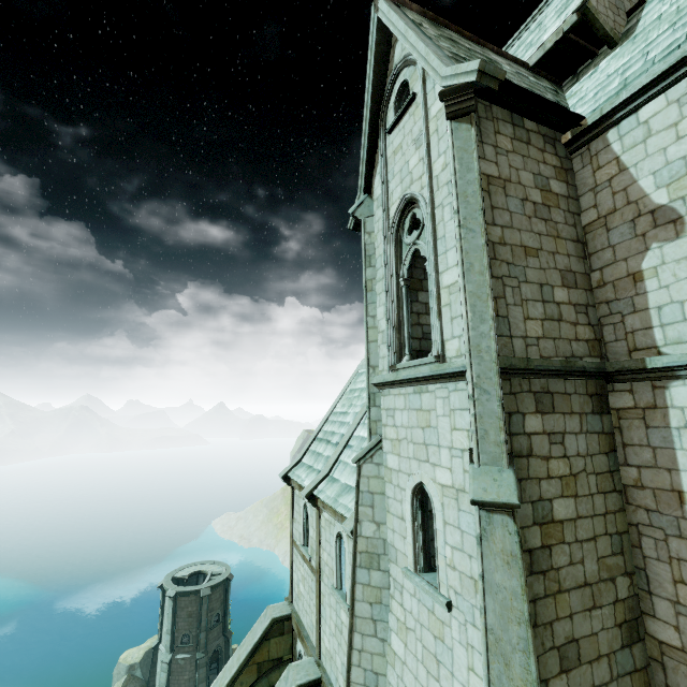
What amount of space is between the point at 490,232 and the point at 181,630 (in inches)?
1783

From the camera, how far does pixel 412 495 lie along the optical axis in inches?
297

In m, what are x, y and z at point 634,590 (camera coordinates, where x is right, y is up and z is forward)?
(5.25, -4.46, 6.19)

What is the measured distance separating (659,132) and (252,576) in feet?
303

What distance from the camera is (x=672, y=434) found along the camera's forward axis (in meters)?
5.90

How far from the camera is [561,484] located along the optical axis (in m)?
5.94

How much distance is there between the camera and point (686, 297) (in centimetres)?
584

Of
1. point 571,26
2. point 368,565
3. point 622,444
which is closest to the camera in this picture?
point 622,444

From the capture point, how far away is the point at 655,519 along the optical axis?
19.9 ft

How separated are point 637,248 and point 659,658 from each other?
724 centimetres

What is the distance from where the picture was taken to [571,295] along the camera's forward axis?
22.7 feet

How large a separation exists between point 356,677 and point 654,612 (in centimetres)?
636

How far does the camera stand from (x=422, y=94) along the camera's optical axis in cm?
794

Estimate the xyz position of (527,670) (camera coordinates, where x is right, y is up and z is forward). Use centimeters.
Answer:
(243, -432, 454)

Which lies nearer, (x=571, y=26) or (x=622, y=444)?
(x=622, y=444)

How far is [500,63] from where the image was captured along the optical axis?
10.1 metres

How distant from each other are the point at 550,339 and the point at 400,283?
142 inches

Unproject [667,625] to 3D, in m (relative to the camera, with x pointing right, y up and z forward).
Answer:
(5.48, -4.77, 5.82)

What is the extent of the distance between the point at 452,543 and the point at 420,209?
23.3ft

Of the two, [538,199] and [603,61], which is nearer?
[538,199]

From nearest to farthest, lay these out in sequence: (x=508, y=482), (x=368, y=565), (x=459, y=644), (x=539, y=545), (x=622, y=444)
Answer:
(x=508, y=482) < (x=539, y=545) < (x=459, y=644) < (x=622, y=444) < (x=368, y=565)

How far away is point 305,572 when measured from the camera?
47.4ft

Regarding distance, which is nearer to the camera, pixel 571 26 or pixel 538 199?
pixel 538 199
